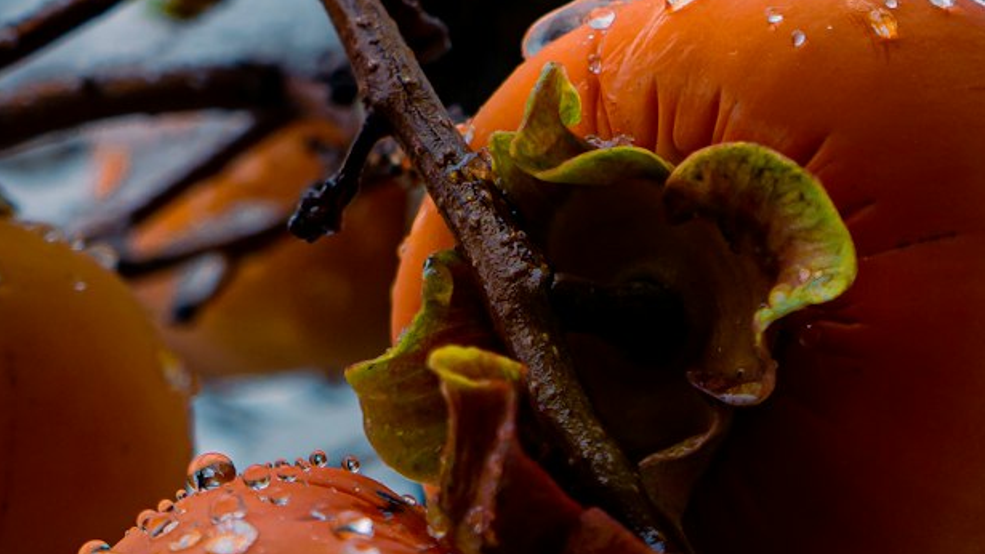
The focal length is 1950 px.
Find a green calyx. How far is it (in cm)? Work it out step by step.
Location: (628, 285)
Endpoints: (354, 388), (833, 212)
Apparent size = sqrt((833 - 354)**2 + (388 - 212)**2) = 510 px
Actual size ~ 4.6 cm
Distance from the camera = focal length * actual size / apparent size = 1950 * 4.6 / 510 = 17.6 cm
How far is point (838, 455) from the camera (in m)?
0.177
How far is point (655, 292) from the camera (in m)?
0.182
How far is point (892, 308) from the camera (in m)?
0.176
